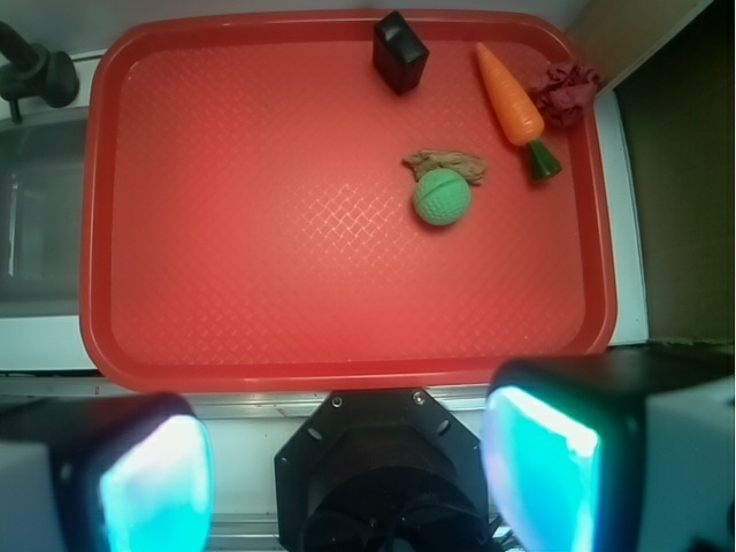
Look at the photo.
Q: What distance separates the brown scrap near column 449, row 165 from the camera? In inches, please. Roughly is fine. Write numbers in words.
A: eleven inches
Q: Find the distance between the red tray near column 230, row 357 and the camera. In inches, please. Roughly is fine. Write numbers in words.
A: eleven inches
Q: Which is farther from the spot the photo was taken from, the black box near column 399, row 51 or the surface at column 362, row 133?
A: the surface at column 362, row 133
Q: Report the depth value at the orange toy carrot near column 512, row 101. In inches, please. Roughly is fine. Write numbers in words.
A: twelve inches
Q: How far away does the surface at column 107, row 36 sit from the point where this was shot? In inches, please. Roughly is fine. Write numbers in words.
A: twelve inches
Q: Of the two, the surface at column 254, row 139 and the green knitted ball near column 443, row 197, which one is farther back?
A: the surface at column 254, row 139
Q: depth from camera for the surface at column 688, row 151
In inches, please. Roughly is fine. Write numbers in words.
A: ten inches
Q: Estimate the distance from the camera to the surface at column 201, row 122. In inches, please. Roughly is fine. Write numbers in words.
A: twelve inches
